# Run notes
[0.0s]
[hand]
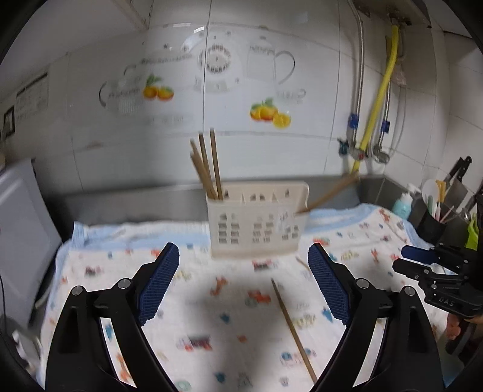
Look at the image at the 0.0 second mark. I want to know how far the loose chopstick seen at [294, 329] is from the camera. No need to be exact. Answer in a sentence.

The estimated depth of the loose chopstick seen at [294, 329] from the camera is 232 mm.

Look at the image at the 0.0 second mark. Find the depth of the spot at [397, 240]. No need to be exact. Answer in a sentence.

From the lens, the spot at [397, 240] is about 409 mm away.

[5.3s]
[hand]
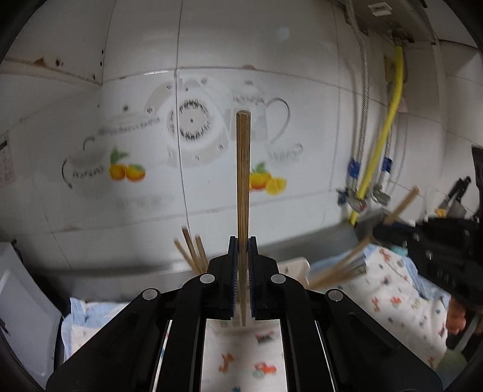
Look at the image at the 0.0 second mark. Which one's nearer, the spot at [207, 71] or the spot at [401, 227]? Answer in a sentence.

Weighing the spot at [207, 71] against the spot at [401, 227] for camera distance, the nearer is the spot at [207, 71].

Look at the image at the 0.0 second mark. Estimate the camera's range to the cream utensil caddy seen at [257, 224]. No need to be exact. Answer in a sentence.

The cream utensil caddy seen at [257, 224] sits 326 mm from the camera.

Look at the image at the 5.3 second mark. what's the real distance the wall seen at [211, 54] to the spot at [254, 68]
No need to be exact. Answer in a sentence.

From the wall seen at [211, 54] to the spot at [254, 68] it is 74 mm.

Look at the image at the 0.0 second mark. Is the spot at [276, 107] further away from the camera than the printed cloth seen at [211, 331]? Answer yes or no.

yes

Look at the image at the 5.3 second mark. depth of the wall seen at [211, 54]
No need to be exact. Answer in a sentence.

From where the picture was taken, the wall seen at [211, 54] is about 229 mm away.

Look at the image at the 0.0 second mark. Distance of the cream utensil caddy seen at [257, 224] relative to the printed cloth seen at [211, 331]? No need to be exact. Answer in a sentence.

As the crow flies, the printed cloth seen at [211, 331] to the cream utensil caddy seen at [257, 224] is 201 mm.

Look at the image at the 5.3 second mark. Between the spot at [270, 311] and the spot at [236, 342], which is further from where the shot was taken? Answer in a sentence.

Ranking the spot at [236, 342] and the spot at [270, 311] by depth, the farther comes out as the spot at [236, 342].

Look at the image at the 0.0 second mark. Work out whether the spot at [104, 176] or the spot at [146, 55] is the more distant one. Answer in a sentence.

Ranking the spot at [104, 176] and the spot at [146, 55] by depth, the farther comes out as the spot at [104, 176].

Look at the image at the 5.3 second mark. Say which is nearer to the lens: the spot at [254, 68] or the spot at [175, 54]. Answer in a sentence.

Between the spot at [254, 68] and the spot at [175, 54], the one closer to the camera is the spot at [175, 54].

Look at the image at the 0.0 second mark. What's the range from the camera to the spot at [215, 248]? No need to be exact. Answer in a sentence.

The camera's distance to the spot at [215, 248] comes out to 353 mm.

